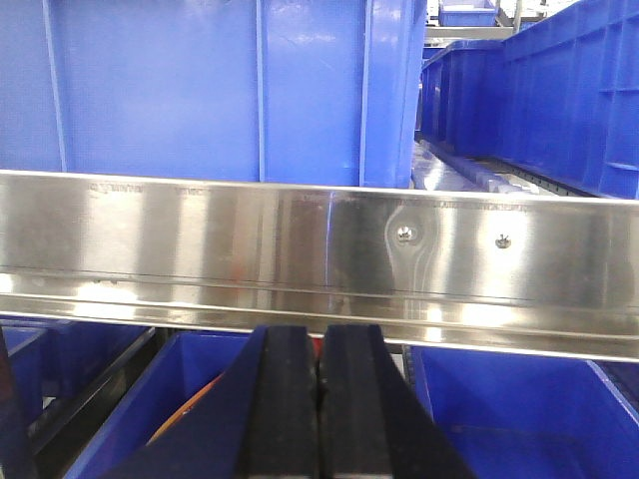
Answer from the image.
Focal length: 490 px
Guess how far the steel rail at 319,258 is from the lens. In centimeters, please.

30.2

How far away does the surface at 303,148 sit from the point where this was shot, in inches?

12.3

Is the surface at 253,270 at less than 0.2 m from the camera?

No.

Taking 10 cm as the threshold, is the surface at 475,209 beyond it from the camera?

Yes.

